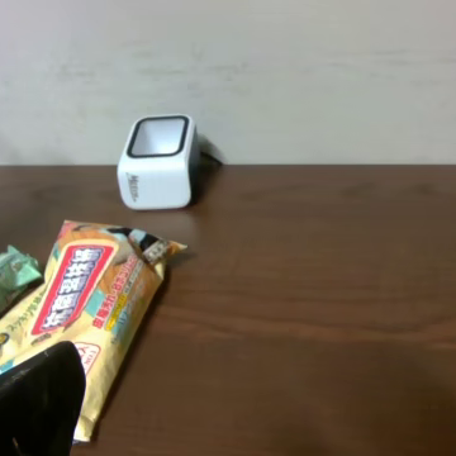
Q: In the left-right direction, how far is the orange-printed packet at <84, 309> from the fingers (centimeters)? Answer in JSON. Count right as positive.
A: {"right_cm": -14.9}
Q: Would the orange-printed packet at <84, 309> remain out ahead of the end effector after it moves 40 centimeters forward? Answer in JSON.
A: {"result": false}
